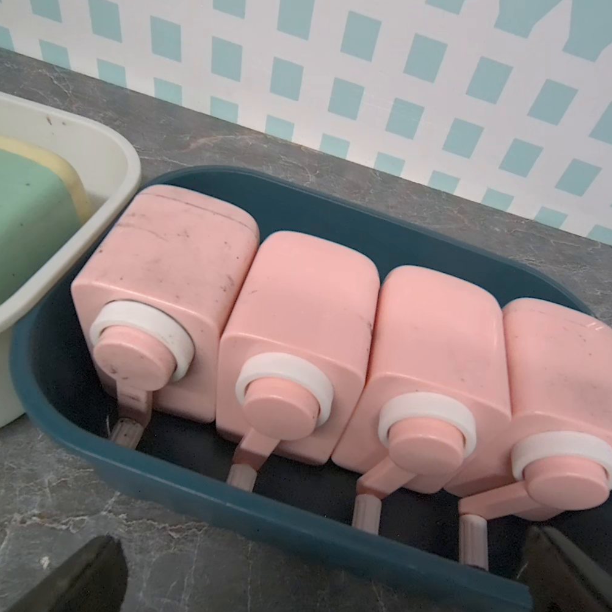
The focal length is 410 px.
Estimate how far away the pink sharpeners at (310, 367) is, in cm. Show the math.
True size ≈ 5.4 cm
Edges: (219, 352), (364, 377)
Size in pixels = √((364 − 219)² + (377 − 352)²) = 147 px
Distance = focal length × true size / size in pixels = 410 × 5.4 / 147 = 15.1 cm
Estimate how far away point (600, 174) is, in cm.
41.6
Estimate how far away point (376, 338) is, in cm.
16.0
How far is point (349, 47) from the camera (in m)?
0.383
